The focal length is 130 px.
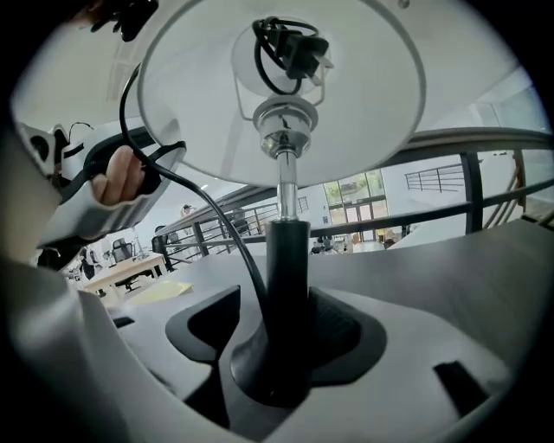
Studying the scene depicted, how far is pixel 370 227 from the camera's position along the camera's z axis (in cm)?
34.3

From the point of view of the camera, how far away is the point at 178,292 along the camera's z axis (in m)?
0.193

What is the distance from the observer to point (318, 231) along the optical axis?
417 millimetres
